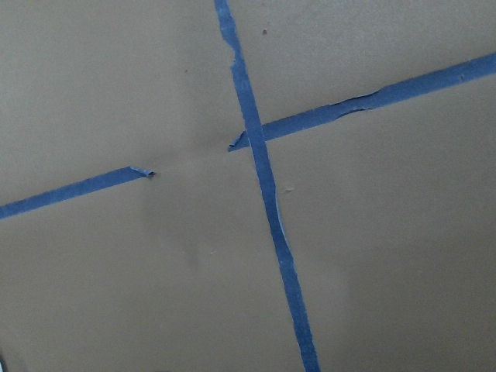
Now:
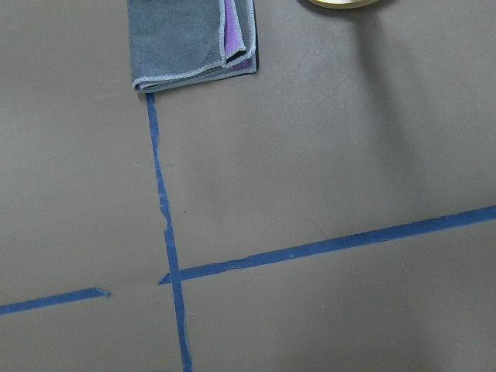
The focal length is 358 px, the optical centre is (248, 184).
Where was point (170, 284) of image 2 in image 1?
[248, 148]
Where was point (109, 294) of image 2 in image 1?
[153, 173]
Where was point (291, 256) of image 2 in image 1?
[461, 77]
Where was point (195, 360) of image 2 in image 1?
[299, 254]
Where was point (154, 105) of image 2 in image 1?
out of view
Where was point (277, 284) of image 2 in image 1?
[436, 125]
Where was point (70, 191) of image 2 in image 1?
[72, 28]
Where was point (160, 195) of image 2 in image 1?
[220, 12]
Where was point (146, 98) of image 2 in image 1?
out of view
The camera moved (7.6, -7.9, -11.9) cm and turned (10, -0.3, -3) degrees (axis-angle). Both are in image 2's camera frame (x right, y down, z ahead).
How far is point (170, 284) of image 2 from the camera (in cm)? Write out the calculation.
In image 1: (248, 148)
Lens distortion: small
Corrected for the turn = (248, 148) rotated by (-10, 0.3, 3) degrees = (250, 211)
Disparity in x = 250 − 170 = 80 px
Pixels from centre = 250 − 248 = 2 px
Depth = (focal length × move right − pixels from centre × move ahead) ÷ disparity = (358 × 7.6 − 2 × (-11.9)) ÷ 80 = (2720.8 − (-23.8)) ÷ 80 = 2744.6 ÷ 80 = 34.3 cm
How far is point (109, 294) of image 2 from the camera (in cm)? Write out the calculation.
In image 1: (153, 173)
Lens distortion: small
Corrected for the turn = (153, 173) rotated by (-10, 0.3, 3) degrees = (153, 231)
Disparity in y = 231 − 294 = -63 px
Pixels from centre = 231 − 184 = 47 px
Depth = (focal length × move down − pixels from centre × move ahead) ÷ disparity = (358 × (-7.9) − 47 × (-11.9)) ÷ (-63) = (-2828.2 − (-559.3)) ÷ (-63) = -2268.9 ÷ (-63) = 36.0 cm
